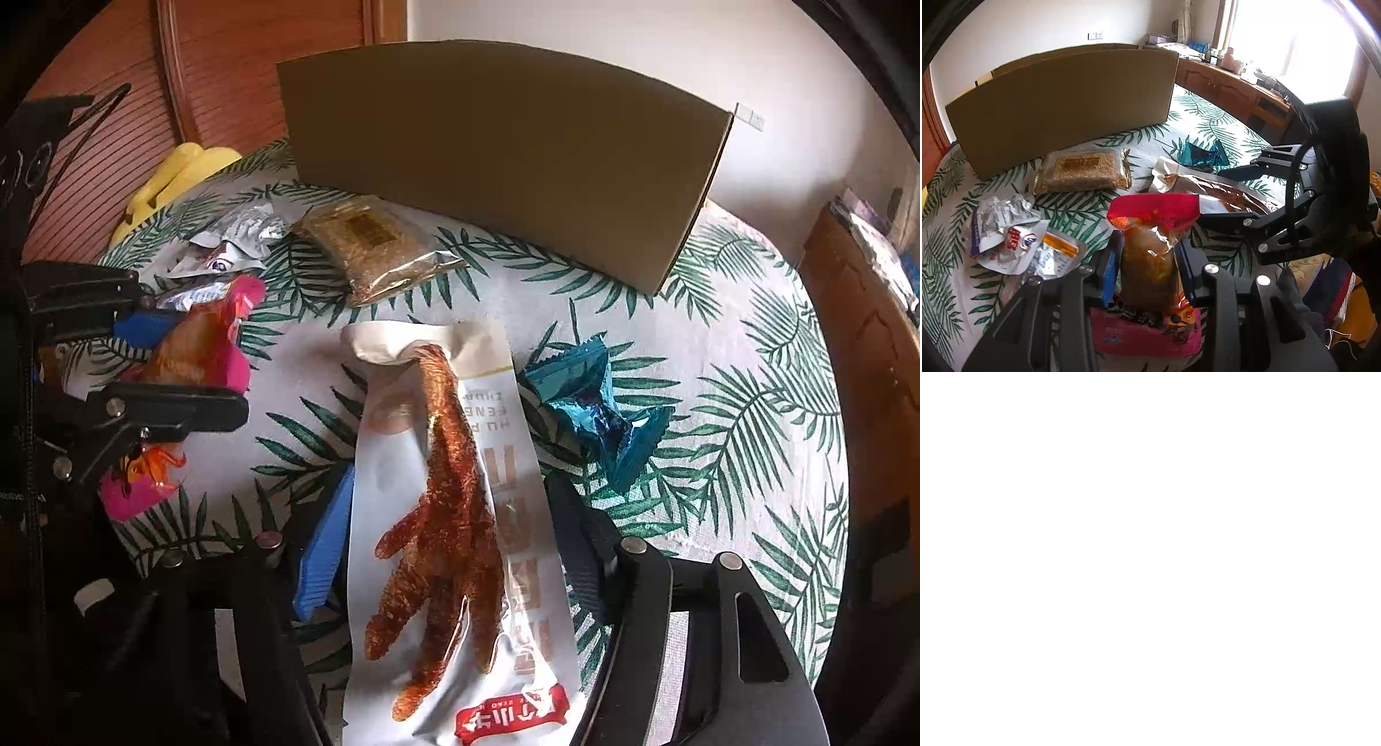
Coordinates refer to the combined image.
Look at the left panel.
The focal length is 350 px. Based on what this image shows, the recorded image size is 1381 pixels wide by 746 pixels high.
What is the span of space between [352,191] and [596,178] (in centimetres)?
19.0

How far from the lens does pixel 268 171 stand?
0.987ft

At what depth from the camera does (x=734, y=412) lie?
14.4cm

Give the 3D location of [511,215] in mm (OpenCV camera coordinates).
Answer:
(37, -102, 199)

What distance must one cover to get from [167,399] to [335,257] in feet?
0.393

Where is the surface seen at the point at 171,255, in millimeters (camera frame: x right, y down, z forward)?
(-237, -107, 215)

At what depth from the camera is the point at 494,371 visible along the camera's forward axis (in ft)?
0.476

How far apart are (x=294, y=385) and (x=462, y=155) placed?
0.526 ft

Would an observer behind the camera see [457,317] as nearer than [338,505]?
No

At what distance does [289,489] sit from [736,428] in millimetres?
211

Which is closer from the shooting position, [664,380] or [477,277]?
[664,380]

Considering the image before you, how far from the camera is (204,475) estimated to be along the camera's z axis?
120 millimetres

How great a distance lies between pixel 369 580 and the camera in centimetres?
8.9

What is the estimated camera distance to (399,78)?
15.0 centimetres

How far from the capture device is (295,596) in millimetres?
60

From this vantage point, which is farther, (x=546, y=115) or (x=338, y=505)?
(x=546, y=115)

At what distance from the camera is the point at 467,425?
0.122 meters
